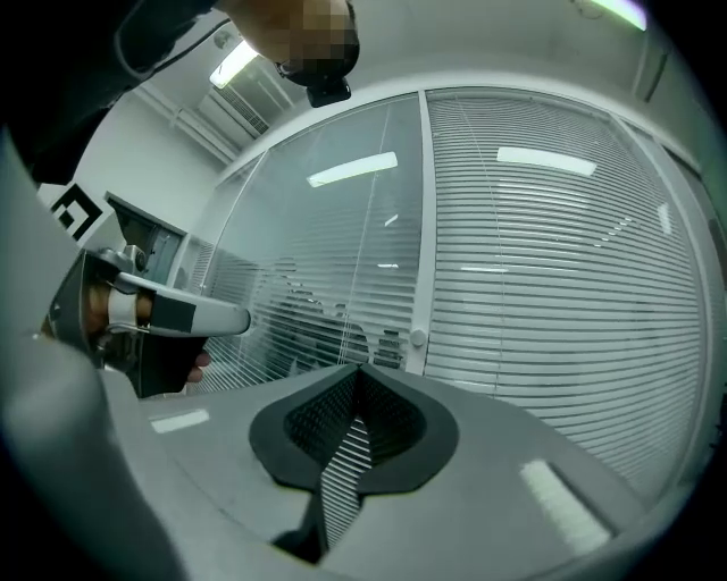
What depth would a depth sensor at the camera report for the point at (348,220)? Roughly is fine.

519 millimetres

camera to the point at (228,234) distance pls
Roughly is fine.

871 millimetres

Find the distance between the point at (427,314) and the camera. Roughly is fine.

327 millimetres

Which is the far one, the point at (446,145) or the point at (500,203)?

the point at (446,145)

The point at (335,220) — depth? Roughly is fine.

541 millimetres

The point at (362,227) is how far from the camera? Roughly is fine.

489 millimetres

